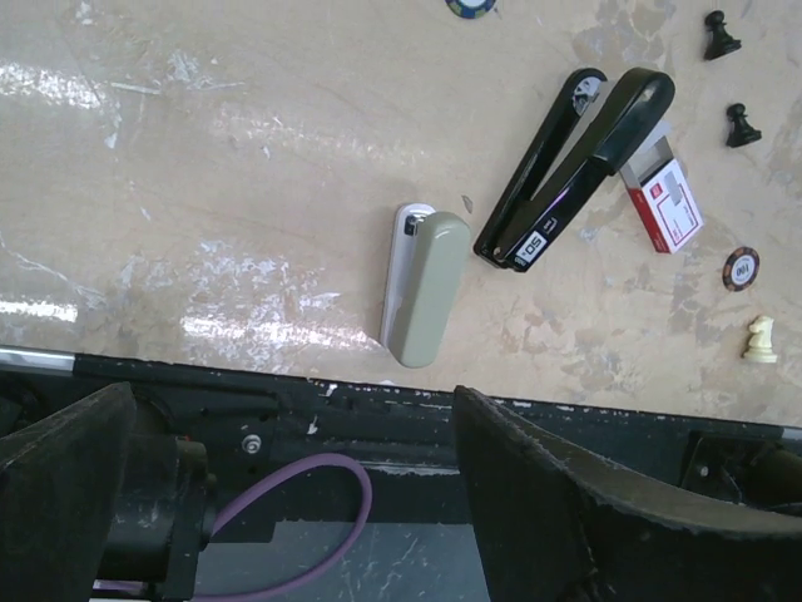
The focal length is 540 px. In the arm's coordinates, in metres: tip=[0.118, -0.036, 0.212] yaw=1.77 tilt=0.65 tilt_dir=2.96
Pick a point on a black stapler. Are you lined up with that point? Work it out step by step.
Black stapler: at (599, 124)
Where the gripper would land if lowered vertically: (215, 267)
Gap right in the picture ≈ 0.238 m
Gap up in the picture ≈ 0.091 m
Picture right, in the arm's axes = (cos(yaw), sin(yaw)) = (cos(1.77), sin(1.77)) = (-0.198, 0.980)
Picture up, in the arm's axes = (-sin(yaw), cos(yaw)) = (-0.980, -0.198)
Move = gap right * picture right + gap up * picture up = 0.238 * (-0.198, 0.980) + 0.091 * (-0.980, -0.198) = (-0.136, 0.215) m
Goal = tip + move = (0.118, -0.036) + (-0.136, 0.215) = (-0.018, 0.179) m
Distance to move = sqrt((-0.136)^2 + 0.215^2) = 0.254 m
Lined up (within 0.02 m)? 0.254 >= 0.02, so no
